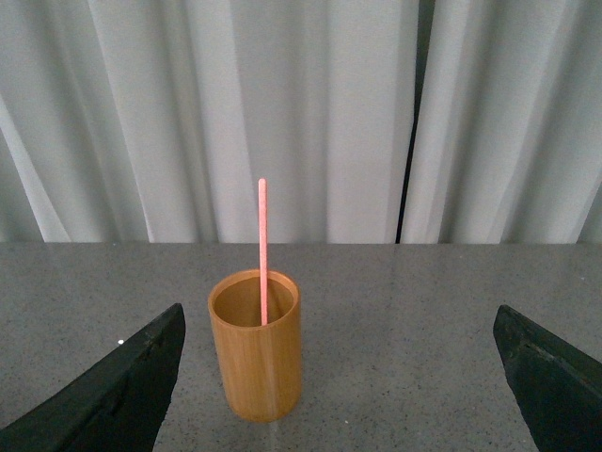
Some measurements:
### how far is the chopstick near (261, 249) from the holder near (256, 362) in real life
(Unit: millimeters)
Just about 102 millimeters.

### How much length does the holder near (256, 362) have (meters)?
Approximately 0.146 meters.

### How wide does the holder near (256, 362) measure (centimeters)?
Around 7.5 centimeters, I'd say.

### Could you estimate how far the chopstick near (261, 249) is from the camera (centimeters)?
That's 35.5 centimeters.

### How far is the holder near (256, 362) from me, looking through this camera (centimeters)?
I'd estimate 31.6 centimeters.

